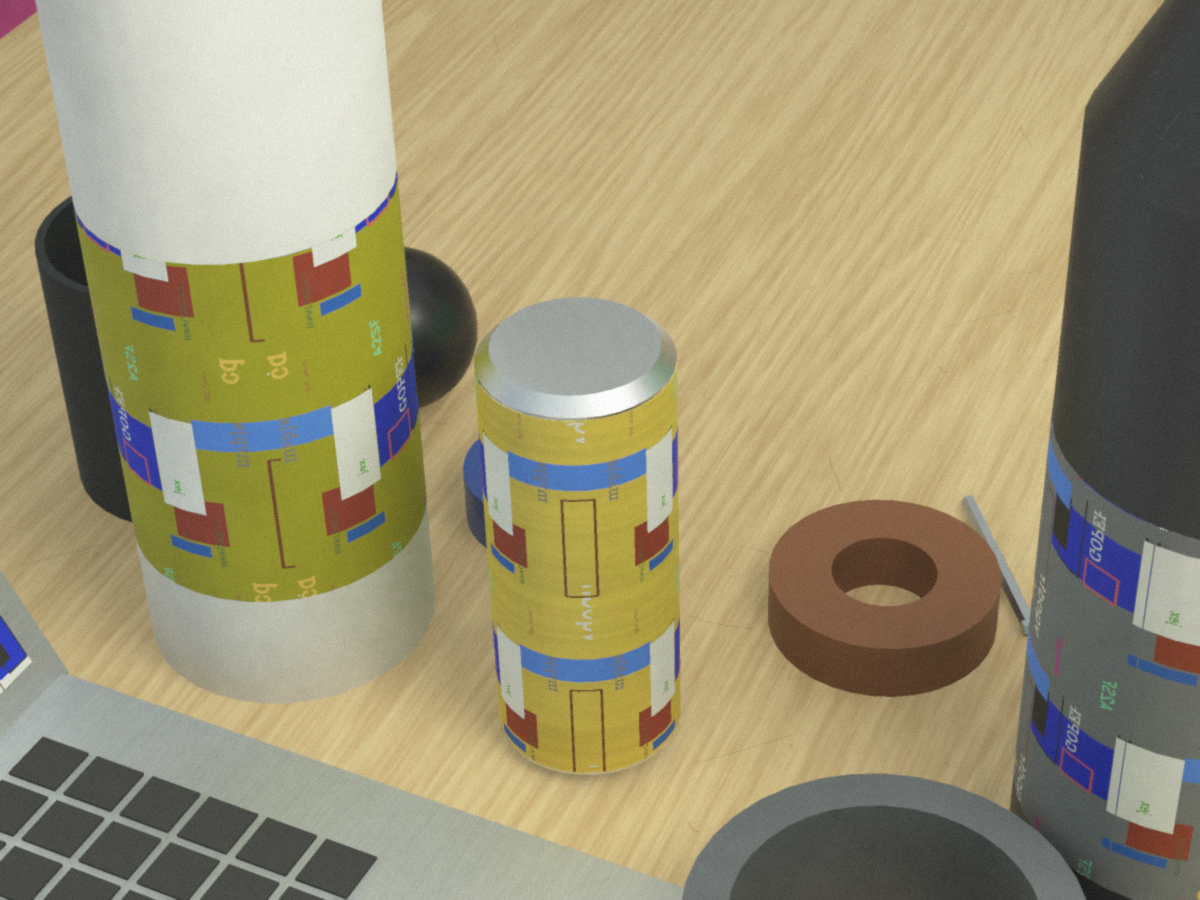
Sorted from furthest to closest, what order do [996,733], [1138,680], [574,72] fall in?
[574,72], [996,733], [1138,680]

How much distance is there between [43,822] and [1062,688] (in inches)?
11.05

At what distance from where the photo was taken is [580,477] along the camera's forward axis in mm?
616

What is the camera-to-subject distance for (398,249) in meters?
0.66

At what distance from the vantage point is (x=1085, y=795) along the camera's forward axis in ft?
1.91

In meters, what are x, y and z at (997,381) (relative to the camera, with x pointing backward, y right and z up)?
(-0.834, 0.138, 0.024)

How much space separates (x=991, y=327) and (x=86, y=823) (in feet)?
1.23

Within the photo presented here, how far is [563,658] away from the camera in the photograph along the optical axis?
654 mm

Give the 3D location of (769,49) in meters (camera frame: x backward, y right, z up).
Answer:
(-1.033, 0.073, 0.172)

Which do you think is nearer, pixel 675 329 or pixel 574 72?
pixel 675 329

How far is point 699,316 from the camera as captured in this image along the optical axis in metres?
0.87

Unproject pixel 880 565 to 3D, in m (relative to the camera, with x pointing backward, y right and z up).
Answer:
(-0.744, 0.087, -0.036)

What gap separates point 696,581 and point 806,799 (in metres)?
0.15

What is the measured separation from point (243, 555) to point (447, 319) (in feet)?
0.49

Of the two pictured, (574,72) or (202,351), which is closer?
(202,351)

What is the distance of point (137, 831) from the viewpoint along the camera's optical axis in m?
0.66

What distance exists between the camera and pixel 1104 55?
102.0cm

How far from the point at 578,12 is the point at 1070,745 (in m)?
0.57

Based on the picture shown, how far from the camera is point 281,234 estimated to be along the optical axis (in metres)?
0.62

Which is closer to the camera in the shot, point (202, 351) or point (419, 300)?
point (202, 351)

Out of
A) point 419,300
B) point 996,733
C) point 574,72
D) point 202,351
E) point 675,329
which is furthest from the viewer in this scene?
point 574,72

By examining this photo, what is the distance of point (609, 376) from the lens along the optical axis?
0.61 meters

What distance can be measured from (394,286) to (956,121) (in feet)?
1.27
